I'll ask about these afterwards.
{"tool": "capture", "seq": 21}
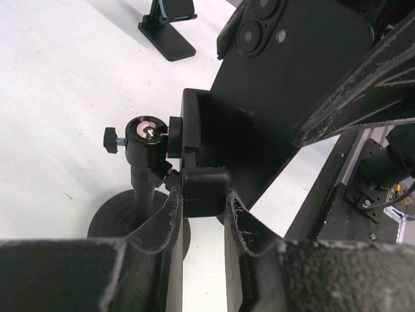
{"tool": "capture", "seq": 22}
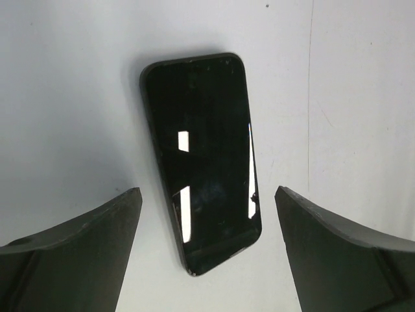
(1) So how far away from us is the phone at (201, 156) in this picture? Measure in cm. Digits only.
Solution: 16.9
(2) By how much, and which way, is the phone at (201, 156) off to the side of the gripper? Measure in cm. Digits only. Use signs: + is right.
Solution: -0.4
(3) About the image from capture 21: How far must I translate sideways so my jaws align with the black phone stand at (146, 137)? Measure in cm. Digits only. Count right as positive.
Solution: -4.0
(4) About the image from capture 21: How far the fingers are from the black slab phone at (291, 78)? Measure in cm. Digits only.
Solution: 7.6
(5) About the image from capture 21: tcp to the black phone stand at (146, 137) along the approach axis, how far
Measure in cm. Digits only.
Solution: 3.6
